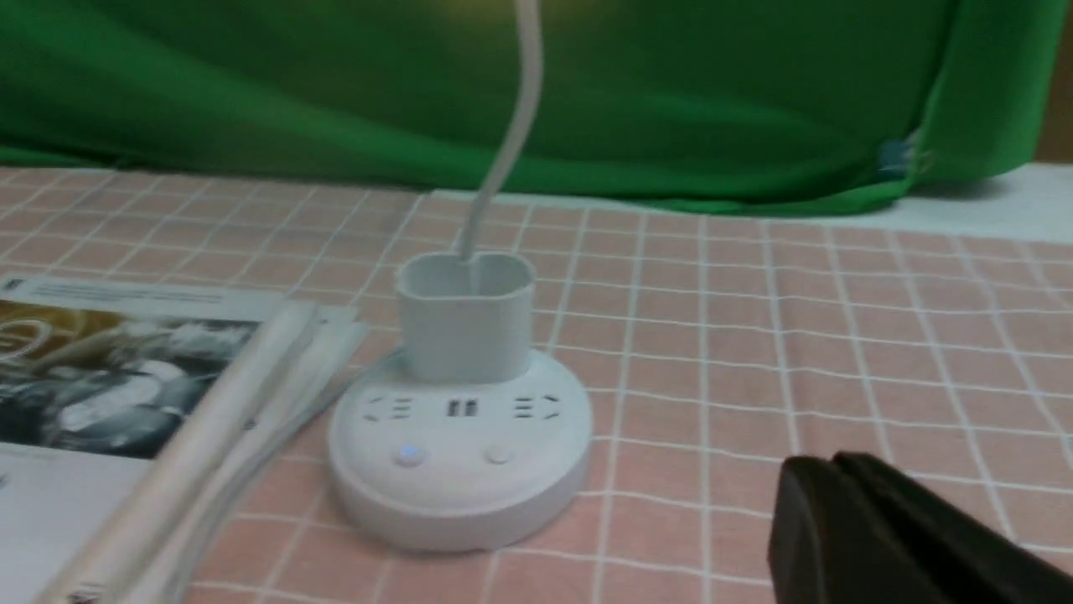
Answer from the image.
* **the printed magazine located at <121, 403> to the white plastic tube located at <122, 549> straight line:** 8.6 cm
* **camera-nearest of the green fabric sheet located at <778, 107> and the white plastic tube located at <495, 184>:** The white plastic tube
